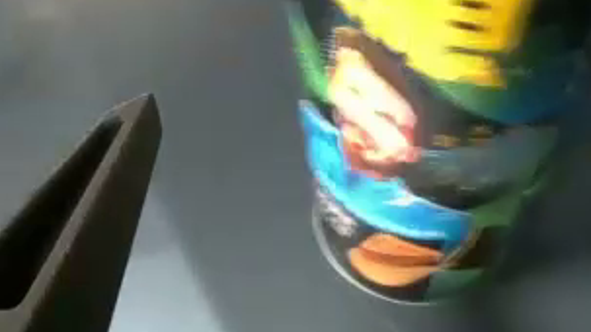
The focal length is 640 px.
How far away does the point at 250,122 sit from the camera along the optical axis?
0.219 meters

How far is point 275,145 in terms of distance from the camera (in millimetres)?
213

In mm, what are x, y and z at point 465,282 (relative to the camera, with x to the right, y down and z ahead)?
(50, 34, 184)

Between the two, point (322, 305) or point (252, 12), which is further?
point (252, 12)

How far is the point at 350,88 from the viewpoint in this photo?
128mm

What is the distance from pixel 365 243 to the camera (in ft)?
0.562

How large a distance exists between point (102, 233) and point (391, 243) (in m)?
0.085

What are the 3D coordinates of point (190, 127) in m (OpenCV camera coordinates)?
(-0.035, -0.013, 0.220)

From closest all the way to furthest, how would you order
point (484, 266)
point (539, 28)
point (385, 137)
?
point (539, 28)
point (385, 137)
point (484, 266)

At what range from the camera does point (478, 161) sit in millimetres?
132

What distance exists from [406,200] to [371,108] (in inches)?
1.16

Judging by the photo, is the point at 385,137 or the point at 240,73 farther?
the point at 240,73

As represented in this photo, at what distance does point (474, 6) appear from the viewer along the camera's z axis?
0.099 m

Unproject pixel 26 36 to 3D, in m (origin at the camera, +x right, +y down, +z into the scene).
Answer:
(-0.099, -0.048, 0.248)

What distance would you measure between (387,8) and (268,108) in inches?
4.62

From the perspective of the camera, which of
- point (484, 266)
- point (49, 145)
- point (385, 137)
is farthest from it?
point (49, 145)

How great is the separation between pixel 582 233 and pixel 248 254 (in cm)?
10.3

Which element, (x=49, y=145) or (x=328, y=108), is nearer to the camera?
(x=328, y=108)

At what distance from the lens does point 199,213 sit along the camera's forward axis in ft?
0.669

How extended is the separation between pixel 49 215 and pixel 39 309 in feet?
0.062

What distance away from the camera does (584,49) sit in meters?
0.109

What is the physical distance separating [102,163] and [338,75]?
4.9cm

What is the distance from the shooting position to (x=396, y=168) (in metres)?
0.140
